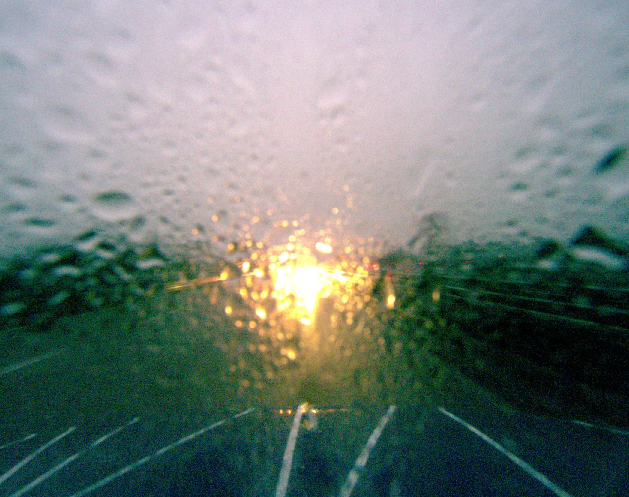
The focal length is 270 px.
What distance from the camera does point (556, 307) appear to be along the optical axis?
5.36 meters

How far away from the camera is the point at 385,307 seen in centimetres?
954

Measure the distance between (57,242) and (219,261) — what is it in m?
30.8

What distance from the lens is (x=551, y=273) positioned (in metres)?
19.1

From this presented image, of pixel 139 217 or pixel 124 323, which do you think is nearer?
pixel 124 323

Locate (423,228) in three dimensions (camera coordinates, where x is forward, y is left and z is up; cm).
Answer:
(803, -308, 54)

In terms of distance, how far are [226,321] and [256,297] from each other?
20.5ft

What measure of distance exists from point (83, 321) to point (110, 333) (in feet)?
9.27

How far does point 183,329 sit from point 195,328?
0.32 meters

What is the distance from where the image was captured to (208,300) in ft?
45.5

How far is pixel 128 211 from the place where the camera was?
2324 centimetres

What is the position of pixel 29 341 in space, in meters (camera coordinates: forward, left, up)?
(6.36, 7.18, -2.33)

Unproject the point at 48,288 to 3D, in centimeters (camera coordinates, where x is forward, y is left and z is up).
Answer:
(1234, 1273, -193)

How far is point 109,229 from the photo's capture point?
22.8 metres

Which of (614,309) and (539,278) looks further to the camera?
(539,278)

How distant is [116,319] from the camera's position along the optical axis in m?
8.93

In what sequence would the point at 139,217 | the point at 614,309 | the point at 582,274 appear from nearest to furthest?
1. the point at 614,309
2. the point at 582,274
3. the point at 139,217

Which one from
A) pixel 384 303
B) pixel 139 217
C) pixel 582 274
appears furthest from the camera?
pixel 139 217

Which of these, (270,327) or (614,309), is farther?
(270,327)

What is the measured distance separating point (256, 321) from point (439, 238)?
18.9ft

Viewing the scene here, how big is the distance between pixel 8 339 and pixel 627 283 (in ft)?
84.2

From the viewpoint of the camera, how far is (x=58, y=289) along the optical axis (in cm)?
1323

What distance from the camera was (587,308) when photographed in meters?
4.38
